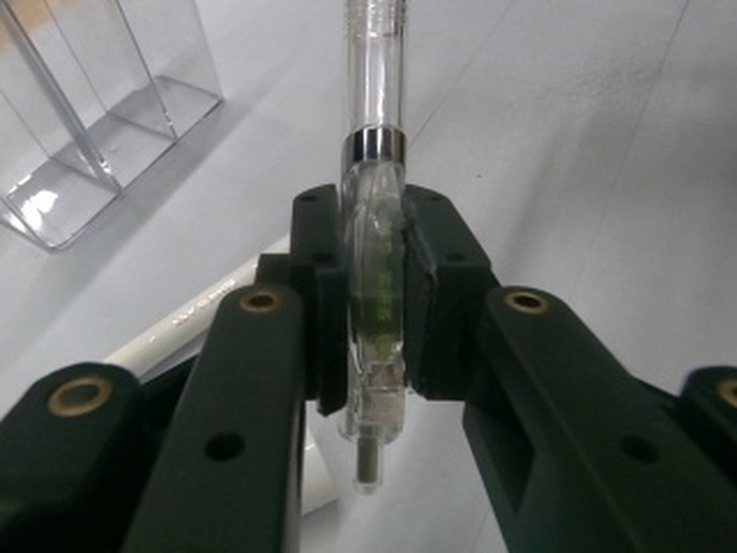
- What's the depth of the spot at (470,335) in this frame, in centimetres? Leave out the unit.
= 9.0
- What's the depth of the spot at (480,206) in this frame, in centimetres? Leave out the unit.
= 22.4
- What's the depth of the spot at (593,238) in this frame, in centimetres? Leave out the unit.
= 21.1
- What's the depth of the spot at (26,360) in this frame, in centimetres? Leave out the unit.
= 18.7
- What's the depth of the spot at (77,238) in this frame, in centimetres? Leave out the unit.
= 22.2
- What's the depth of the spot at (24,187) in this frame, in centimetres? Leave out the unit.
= 19.2
